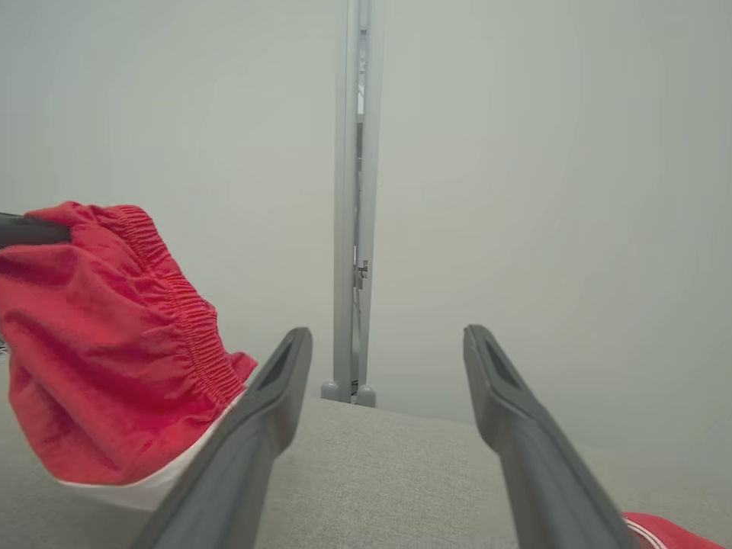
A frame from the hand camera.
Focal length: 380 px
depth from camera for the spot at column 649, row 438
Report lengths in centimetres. around 60.1 centimetres
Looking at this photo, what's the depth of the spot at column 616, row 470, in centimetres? around 36.5 centimetres
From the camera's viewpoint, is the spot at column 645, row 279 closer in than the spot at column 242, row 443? no
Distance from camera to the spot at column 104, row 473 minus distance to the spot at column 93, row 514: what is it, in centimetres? around -11.5 centimetres
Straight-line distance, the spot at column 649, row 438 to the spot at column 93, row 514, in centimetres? around 75.7 centimetres
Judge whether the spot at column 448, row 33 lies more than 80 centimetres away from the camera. no
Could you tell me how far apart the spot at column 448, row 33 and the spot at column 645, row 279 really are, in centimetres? around 49.7 centimetres
